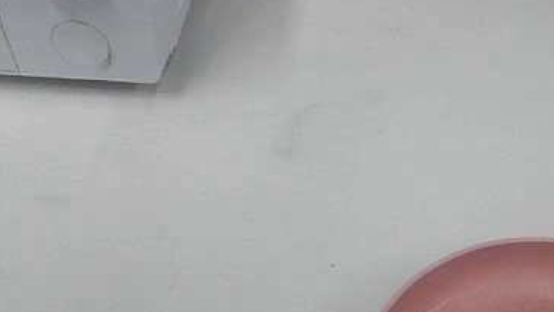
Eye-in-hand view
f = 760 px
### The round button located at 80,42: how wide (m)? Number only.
0.035

